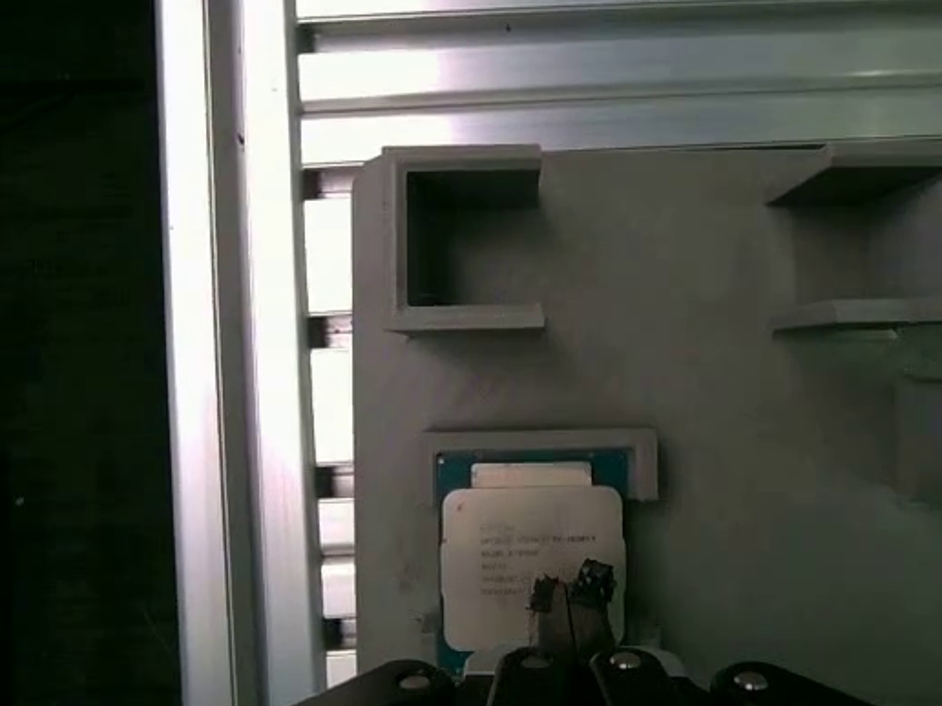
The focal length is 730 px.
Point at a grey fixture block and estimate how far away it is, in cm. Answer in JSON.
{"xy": [886, 218], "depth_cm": 17.8}
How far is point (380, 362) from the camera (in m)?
0.188
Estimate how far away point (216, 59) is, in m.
0.195
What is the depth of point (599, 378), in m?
0.188
